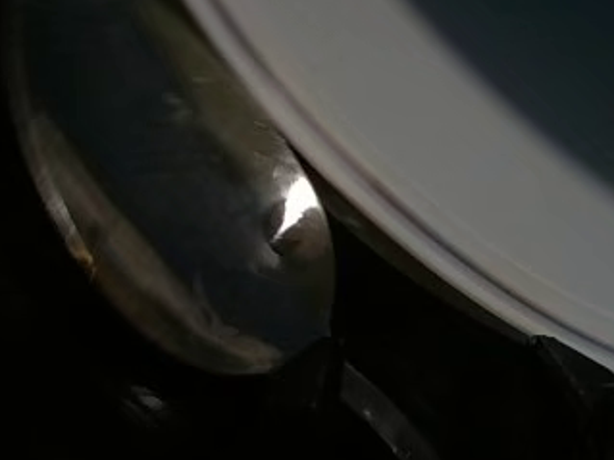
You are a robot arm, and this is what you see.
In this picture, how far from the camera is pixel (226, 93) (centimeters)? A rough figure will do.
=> Estimated at 14 centimeters.
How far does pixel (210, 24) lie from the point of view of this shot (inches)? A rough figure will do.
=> Roughly 5 inches from the viewpoint.
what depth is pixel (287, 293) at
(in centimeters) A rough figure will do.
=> Its depth is about 13 centimeters.
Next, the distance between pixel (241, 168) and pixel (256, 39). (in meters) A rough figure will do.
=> The distance is about 0.02 meters.
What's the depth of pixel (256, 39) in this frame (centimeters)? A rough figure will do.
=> Somewhere near 14 centimeters.
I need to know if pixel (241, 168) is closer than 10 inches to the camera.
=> Yes
